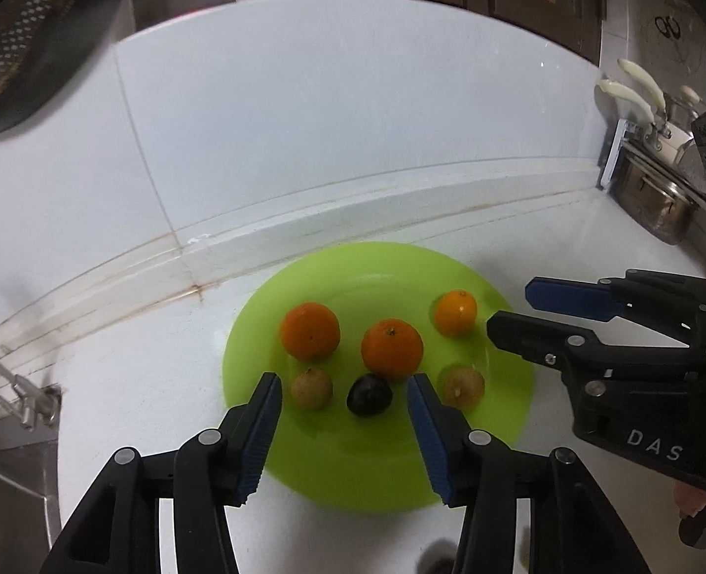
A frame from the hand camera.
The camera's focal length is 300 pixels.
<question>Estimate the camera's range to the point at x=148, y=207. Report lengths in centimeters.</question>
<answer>21.1 cm.</answer>
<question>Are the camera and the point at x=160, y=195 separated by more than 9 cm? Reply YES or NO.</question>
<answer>YES.</answer>
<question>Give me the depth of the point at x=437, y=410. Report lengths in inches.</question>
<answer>3.6 in.</answer>
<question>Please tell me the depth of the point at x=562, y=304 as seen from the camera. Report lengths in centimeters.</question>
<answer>13.4 cm.</answer>
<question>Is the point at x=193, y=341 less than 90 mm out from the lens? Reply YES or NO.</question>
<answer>NO.</answer>
